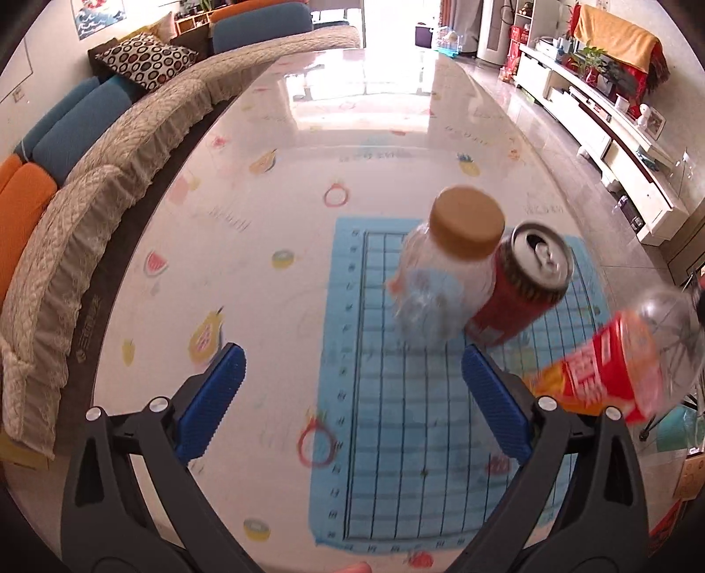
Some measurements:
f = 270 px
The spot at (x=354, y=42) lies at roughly 104.5 cm from the camera.
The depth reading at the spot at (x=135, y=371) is 22.9 cm.
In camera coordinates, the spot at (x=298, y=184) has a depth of 35.9 cm.
